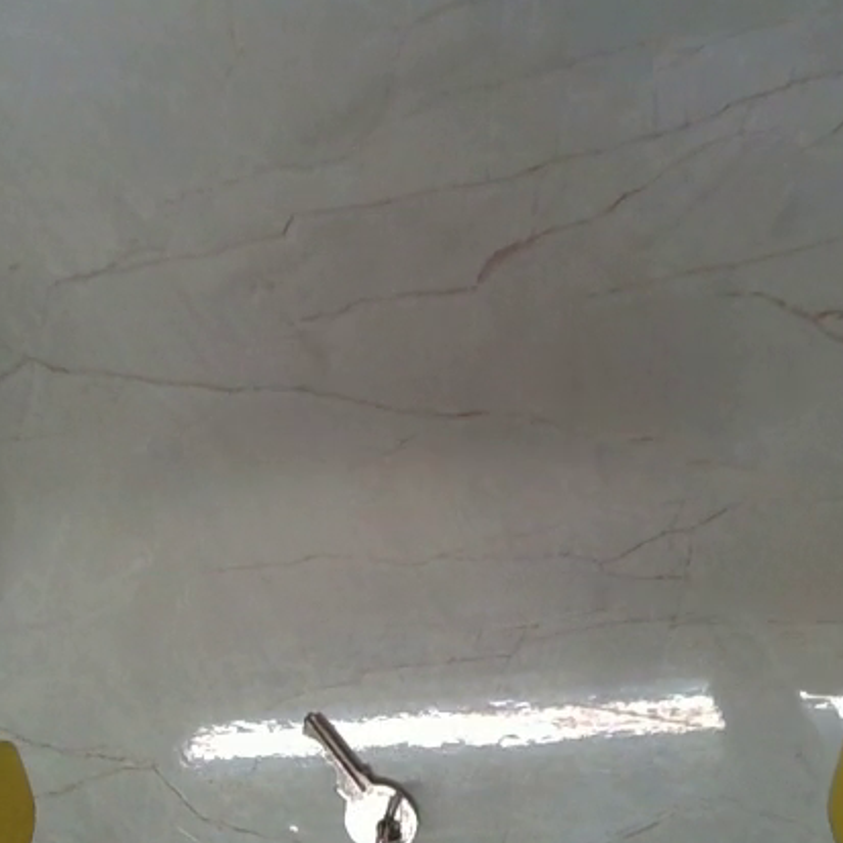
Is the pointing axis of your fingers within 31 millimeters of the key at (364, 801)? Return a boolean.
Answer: False
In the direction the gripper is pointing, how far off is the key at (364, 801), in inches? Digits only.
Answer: 1.7
